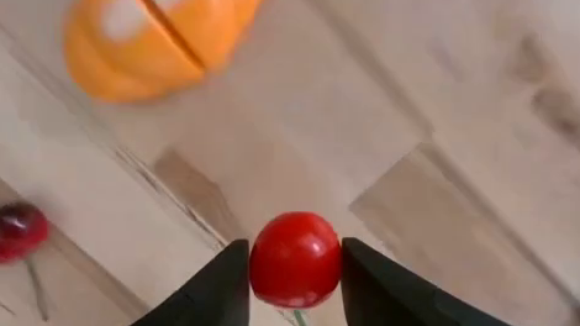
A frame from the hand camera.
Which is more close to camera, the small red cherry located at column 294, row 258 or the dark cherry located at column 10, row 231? small red cherry
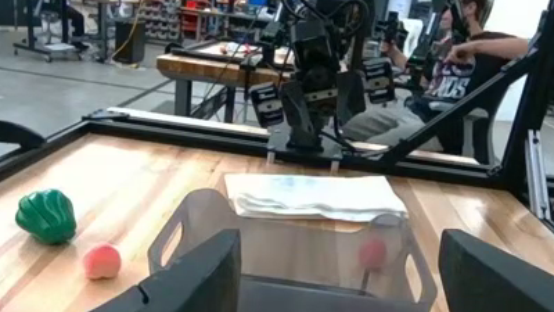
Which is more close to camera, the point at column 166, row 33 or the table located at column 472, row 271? table located at column 472, row 271
